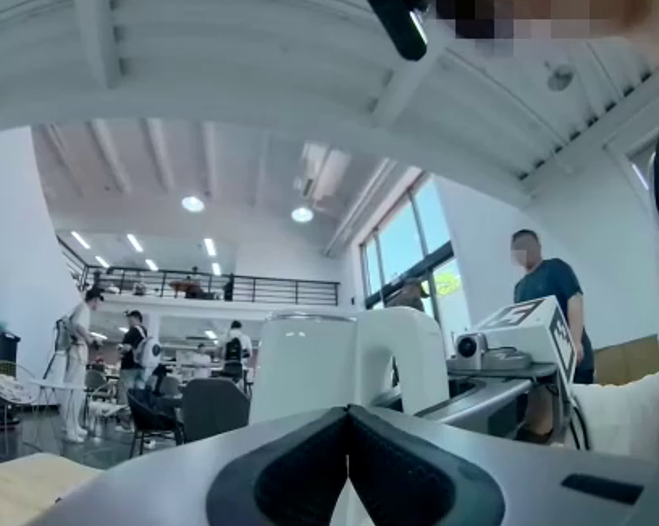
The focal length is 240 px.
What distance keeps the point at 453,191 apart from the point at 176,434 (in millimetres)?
4553

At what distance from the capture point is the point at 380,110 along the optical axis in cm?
164.4

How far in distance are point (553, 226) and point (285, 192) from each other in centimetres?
580.9

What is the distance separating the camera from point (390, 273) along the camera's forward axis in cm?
576.1

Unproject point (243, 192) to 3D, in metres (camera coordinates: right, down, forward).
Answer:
(-2.390, -1.974, 6.535)

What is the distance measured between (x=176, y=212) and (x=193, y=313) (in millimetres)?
2953

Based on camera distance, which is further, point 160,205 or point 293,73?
point 160,205

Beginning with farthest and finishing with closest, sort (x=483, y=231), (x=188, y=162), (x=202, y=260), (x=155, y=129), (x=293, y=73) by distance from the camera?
1. (x=202, y=260)
2. (x=188, y=162)
3. (x=155, y=129)
4. (x=483, y=231)
5. (x=293, y=73)

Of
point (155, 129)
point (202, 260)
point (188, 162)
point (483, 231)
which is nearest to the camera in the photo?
point (483, 231)

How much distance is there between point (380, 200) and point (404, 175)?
94.7 centimetres

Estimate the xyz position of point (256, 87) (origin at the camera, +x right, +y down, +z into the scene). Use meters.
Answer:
(-0.488, -1.173, 1.431)

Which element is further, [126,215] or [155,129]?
[126,215]

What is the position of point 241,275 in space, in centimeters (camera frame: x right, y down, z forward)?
(-242.2, 31.2, 651.0)

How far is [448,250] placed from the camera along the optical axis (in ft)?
12.797

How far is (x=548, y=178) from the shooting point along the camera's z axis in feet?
6.869

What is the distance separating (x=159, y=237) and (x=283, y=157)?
4133mm

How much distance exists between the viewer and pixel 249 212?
22.756 feet

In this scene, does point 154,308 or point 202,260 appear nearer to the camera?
point 154,308

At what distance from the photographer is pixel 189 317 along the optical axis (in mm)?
5489

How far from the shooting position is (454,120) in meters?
1.799

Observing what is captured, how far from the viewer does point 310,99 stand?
5.145ft

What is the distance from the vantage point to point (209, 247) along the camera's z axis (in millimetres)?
6579

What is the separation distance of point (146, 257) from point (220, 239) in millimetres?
2254
